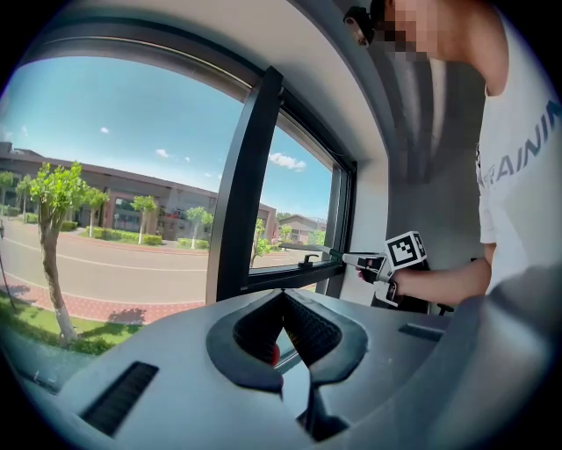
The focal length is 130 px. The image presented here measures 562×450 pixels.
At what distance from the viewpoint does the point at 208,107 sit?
0.36m

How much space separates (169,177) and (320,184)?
79.6 centimetres

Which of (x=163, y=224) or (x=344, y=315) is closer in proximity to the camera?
(x=344, y=315)

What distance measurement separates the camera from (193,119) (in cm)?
33.6

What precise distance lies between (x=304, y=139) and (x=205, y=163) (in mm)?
546

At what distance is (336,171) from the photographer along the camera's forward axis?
1.01 m

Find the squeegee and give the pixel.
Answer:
[302,248]

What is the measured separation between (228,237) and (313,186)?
61.1 cm

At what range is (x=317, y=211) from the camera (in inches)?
33.39

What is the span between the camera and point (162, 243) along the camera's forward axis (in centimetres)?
33.3

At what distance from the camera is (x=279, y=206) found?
0.63 m

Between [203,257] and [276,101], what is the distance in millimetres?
655

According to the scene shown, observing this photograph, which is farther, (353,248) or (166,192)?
(353,248)

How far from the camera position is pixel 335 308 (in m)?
0.07

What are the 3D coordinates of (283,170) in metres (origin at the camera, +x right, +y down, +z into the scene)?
(0.013, -0.256, 0.614)

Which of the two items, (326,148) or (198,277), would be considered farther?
(326,148)

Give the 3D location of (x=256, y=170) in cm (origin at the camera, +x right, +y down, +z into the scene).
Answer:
(-7.4, -16.8, 40.0)

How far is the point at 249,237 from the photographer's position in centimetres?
40.9
